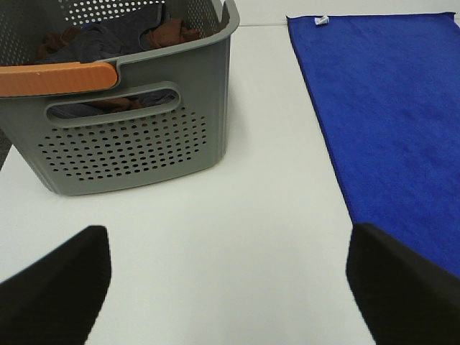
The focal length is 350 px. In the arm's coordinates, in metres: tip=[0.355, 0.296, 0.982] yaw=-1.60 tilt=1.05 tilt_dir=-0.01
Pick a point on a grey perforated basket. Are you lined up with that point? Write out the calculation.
Grey perforated basket: at (129, 122)
Where the gripper would land if lowered vertically: below the picture
Gap right in the picture ~ -0.100 m
Gap up in the picture ~ 0.200 m
Picture right, in the arm's axes = (cos(yaw), sin(yaw)) = (cos(-1.60), sin(-1.60)) = (-0.029, -1.000)
Picture up, in the arm's axes = (-sin(yaw), cos(yaw)) = (1.000, -0.029)
Move = gap right * picture right + gap up * picture up = -0.100 * (-0.029, -1.000) + 0.200 * (1.000, -0.029) = (0.203, 0.094) m
Goal = tip + move = (0.355, 0.296) + (0.203, 0.094) = (0.558, 0.390) m
Distance to move = sqrt(0.203**2 + 0.094**2) = 0.224 m
Lined up (within 0.02 m)? 0.224 >= 0.02, so no
